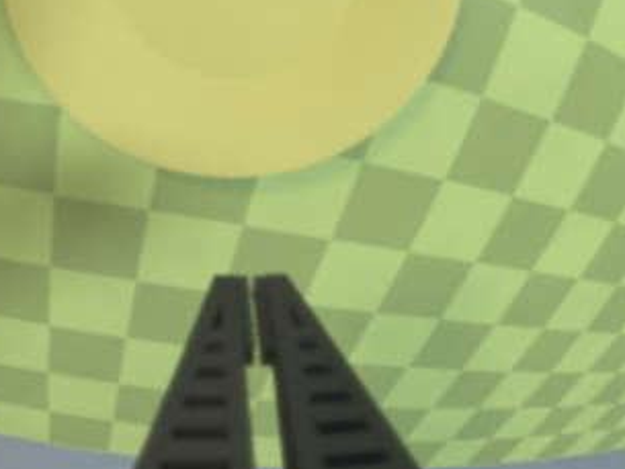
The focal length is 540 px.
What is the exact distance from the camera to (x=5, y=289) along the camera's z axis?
0.26m

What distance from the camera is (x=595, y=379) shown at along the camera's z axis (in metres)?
0.43

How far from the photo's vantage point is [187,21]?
192 millimetres

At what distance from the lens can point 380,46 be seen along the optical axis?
0.20m

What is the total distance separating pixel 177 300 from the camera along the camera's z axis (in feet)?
0.93

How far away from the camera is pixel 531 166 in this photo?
27.1 cm

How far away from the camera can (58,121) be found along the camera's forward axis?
0.21 metres

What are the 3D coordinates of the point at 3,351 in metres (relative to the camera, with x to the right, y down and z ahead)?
(-0.186, 0.074, 0.286)

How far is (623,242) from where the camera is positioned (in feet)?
1.06

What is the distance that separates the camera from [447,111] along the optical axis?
242 mm
